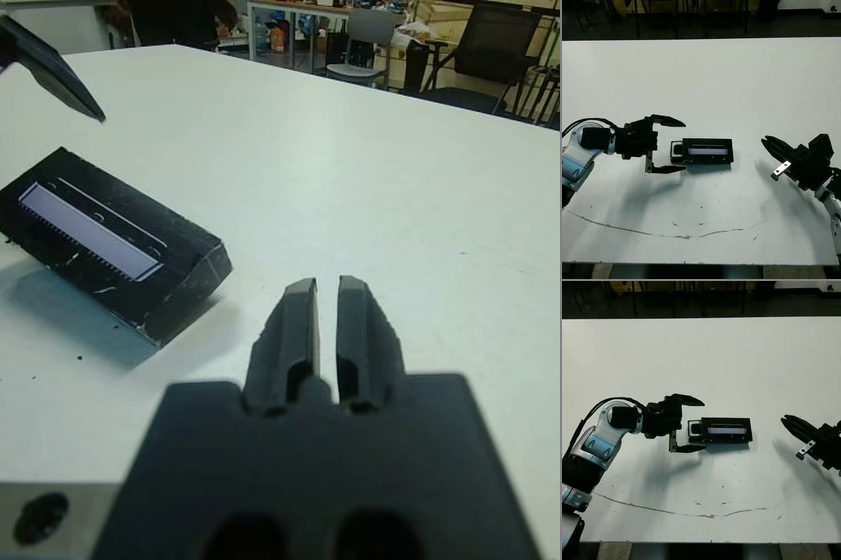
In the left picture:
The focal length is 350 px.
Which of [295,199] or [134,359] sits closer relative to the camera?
[134,359]

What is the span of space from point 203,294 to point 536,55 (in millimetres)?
2874

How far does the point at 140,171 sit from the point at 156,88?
0.979 ft

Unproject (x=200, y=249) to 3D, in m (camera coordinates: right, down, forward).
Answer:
(-0.035, -0.014, 0.162)

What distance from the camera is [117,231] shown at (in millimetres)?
170

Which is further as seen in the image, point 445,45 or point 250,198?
point 445,45

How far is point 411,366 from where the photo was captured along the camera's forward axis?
6.16 inches

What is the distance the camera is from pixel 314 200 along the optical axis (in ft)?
0.937

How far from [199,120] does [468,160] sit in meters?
0.316

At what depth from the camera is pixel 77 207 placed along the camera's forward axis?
0.179 meters

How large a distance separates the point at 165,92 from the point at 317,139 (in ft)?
0.870

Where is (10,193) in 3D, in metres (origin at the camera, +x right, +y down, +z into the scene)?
(-0.130, -0.042, 0.186)

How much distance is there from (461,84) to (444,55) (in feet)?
0.742

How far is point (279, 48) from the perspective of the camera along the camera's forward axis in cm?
379.0

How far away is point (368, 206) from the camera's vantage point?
11.00 inches

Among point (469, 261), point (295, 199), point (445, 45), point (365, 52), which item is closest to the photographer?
point (469, 261)

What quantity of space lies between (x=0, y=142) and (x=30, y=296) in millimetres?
262

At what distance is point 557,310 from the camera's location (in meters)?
0.185

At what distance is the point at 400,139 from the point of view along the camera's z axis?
1.357ft

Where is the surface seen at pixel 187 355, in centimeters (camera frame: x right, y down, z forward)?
(-4.2, 3.5, 16.5)

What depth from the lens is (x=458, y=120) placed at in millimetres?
490

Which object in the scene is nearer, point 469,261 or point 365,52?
point 469,261

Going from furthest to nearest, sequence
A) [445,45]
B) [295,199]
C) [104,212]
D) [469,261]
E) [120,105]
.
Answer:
[445,45], [120,105], [295,199], [469,261], [104,212]
